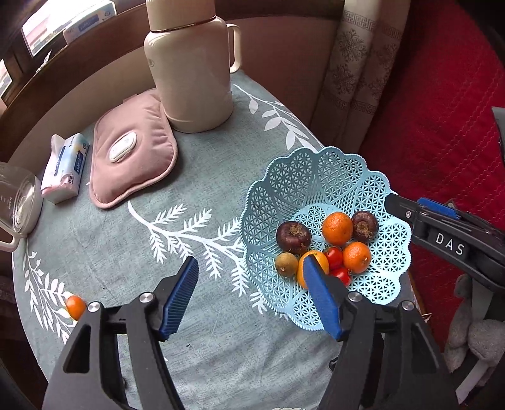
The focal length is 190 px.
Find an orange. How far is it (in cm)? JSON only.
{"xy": [337, 225], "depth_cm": 20.6}
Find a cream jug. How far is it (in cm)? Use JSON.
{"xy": [186, 49], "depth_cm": 16.7}
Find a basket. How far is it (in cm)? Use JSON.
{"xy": [305, 185], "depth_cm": 24.9}
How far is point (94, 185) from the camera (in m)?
0.239
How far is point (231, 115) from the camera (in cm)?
31.7
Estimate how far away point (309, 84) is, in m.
0.686
